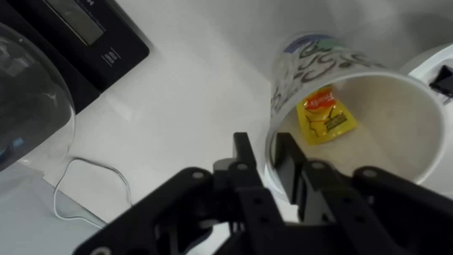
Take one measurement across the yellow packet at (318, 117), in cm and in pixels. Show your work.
True size ≈ 3.3 cm
Opposite edges: (300, 128), (343, 105)
Size in the image = √((343 - 300)² + (128 - 105)²) = 49 px
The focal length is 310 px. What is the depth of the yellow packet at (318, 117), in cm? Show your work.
Depth = focal length × true size / size in the image = 310 × 3.3 / 49 = 20.9 cm
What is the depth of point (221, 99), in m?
0.270
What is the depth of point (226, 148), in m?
0.294
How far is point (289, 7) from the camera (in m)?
0.232
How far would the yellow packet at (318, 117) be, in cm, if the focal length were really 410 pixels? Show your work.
Depth = focal length × true size / size in the image = 410 × 3.3 / 49 = 27.6 cm
